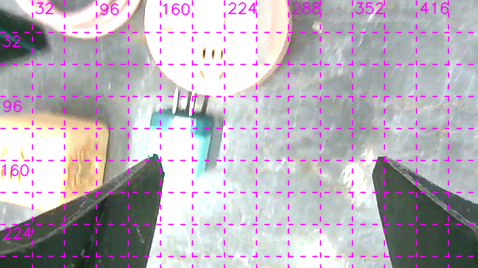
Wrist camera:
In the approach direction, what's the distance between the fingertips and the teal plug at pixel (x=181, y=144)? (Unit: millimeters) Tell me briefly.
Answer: About 85 mm along the axis.
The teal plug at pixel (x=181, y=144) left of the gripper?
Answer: Yes
